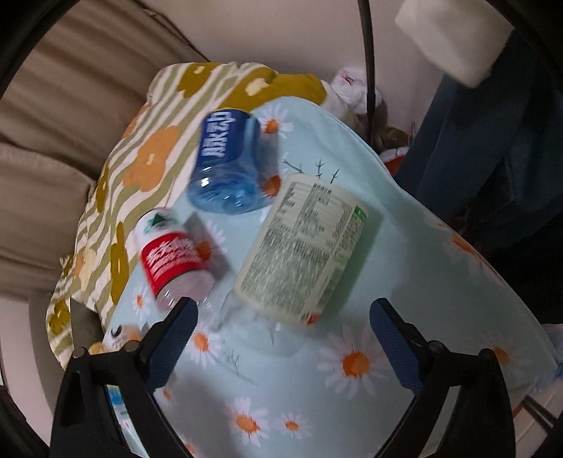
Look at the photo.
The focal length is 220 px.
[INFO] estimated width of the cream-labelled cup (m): 0.057
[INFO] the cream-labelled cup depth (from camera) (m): 0.117
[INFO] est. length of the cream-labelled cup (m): 0.083
